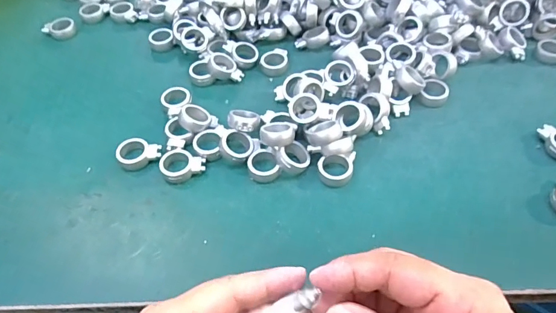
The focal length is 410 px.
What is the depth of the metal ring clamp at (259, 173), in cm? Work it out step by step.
Edge pixels: (263, 148), (263, 183)
Actual span ≈ 2.6 cm
Span in the image = 183 − 148 = 35 px
Depth = focal length × actual span ÷ span in the image = 410 × 2.6 ÷ 35 = 30.5 cm
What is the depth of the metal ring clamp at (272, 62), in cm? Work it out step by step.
Edge pixels: (259, 62), (288, 62)
Actual span ≈ 2.8 cm
Span in the image = 288 − 259 = 29 px
Depth = focal length × actual span ÷ span in the image = 410 × 2.8 ÷ 29 = 39.6 cm
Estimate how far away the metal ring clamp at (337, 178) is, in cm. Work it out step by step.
Edge pixels: (317, 169), (353, 169)
Actual span ≈ 2.7 cm
Span in the image = 353 − 317 = 36 px
Depth = focal length × actual span ÷ span in the image = 410 × 2.7 ÷ 36 = 30.8 cm
